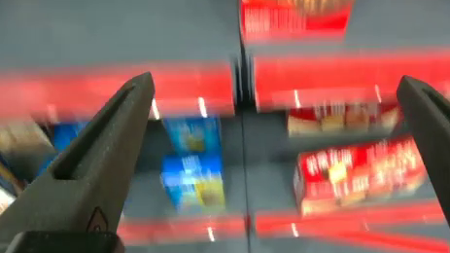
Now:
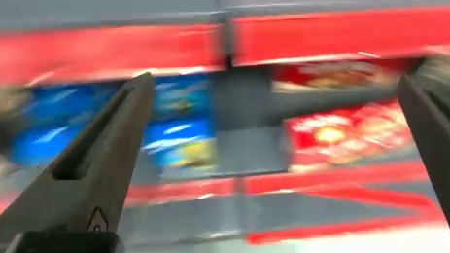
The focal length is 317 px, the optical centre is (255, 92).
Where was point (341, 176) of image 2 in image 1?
[351, 217]
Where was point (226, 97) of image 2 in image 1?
[238, 135]
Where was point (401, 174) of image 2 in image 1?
[412, 216]
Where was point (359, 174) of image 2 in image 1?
[369, 215]
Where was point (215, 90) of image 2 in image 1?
[227, 129]
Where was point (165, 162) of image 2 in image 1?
[177, 197]
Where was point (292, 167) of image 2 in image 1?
[301, 206]
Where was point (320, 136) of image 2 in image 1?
[329, 175]
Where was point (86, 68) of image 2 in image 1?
hidden
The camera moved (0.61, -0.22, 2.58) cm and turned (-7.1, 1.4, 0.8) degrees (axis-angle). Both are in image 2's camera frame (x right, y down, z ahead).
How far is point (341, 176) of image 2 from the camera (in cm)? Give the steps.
Same point in image 1: (351, 217)
Lens distortion: small
Without the rotation = (351, 217) rotated by (7.1, -1.4, -0.8) degrees = (340, 172)
Disparity in y = 172 - 176 = -4 px, too small to triangulate
Estimated depth: about 58.8 cm
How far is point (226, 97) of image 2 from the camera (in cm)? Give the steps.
Same point in image 1: (238, 135)
Lens distortion: small
Without the rotation = (238, 135) rotated by (7.1, -1.4, -0.8) degrees = (231, 96)
Disparity in x = 231 - 226 = 5 px, too small to triangulate
Estimated depth: about 64.6 cm
